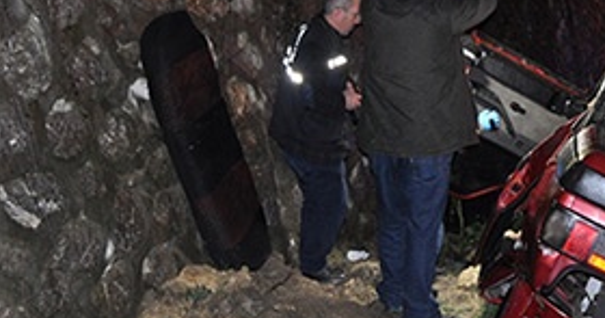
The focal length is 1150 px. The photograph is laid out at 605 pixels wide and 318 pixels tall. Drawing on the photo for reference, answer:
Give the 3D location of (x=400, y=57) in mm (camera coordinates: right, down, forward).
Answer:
(513, -531, 5977)

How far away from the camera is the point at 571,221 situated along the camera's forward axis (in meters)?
5.04

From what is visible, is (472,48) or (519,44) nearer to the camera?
(472,48)

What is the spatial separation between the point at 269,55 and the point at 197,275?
6.85 feet

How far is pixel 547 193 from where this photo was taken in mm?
5382

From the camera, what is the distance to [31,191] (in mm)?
5174

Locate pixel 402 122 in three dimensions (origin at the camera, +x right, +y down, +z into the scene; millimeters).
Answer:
(527, -193, 6014)

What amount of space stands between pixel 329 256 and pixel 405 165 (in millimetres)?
1676

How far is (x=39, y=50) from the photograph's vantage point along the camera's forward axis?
5443 millimetres

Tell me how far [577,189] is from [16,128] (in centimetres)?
248

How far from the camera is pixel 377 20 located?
6078 mm

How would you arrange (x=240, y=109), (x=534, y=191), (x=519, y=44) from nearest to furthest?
1. (x=534, y=191)
2. (x=240, y=109)
3. (x=519, y=44)

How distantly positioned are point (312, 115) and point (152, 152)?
1.02 m

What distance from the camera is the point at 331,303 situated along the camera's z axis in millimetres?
6441

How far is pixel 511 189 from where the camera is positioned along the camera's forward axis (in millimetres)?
6230

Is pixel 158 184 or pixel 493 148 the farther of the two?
pixel 493 148

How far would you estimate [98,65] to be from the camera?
19.3 feet

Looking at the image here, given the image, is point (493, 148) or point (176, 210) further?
point (493, 148)

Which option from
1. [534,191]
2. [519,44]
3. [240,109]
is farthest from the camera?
[519,44]

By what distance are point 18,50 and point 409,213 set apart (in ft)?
7.16

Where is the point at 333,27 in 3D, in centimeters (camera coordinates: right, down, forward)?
(18, -77, 668)

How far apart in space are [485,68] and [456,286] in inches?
55.8

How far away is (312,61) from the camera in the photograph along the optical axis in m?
6.67
